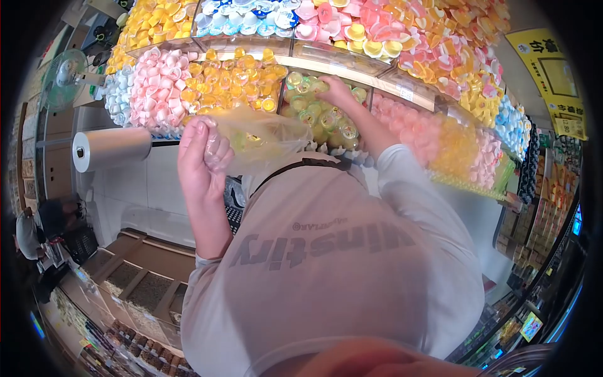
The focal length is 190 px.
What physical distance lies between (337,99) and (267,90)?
0.209 meters

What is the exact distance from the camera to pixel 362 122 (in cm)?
43.7

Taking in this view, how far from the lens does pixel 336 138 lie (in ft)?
2.082

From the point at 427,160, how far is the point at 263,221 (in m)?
0.632

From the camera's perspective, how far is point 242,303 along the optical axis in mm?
189

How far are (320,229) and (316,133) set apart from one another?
39.3 cm

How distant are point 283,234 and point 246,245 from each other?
0.054 m

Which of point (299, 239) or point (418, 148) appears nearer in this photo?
point (299, 239)

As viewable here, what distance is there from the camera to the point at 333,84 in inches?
19.11

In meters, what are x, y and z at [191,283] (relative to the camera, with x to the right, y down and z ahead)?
(-0.202, 0.170, 0.290)

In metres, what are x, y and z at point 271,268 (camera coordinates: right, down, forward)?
(-0.033, 0.092, 0.216)

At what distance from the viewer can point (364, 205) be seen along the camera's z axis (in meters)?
0.291

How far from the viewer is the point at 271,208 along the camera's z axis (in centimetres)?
29.9

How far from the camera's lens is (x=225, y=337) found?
6.51 inches

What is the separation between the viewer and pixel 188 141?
0.221 m

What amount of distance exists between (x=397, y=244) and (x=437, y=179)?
64.2cm

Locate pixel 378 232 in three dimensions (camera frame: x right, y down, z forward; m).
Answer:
(0.101, 0.053, 0.230)

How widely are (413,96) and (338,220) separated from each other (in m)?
0.634

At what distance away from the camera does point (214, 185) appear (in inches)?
10.56
